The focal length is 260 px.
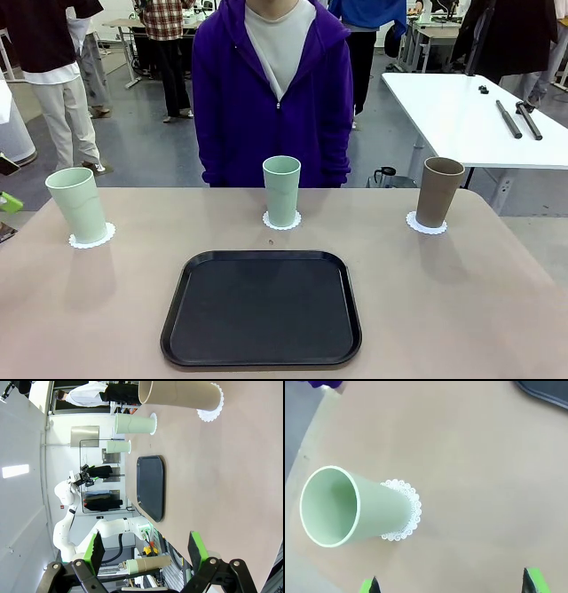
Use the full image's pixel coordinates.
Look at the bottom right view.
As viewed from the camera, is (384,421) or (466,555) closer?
(466,555)

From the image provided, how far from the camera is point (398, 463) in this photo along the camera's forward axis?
42.9 centimetres

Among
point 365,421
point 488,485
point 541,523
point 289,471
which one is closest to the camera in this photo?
point 541,523

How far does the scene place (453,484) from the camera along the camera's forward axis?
0.394 metres

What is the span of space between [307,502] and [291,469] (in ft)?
5.434

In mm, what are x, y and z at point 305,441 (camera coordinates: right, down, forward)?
(-836, -311, 1674)

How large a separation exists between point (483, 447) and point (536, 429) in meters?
0.085

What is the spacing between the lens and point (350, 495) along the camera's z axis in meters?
0.347

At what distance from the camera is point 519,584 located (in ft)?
1.133

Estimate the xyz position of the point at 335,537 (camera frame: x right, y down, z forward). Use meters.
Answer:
(-0.111, 0.060, 0.302)

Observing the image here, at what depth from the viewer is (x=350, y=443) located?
0.467 m

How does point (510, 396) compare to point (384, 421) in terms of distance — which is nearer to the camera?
point (510, 396)

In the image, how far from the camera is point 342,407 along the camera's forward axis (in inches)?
19.09

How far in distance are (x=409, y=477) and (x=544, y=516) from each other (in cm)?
21.4

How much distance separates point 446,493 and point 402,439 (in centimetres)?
11.8

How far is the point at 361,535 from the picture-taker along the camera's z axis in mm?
290

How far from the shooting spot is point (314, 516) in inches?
11.62

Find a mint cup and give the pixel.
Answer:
[353,516]
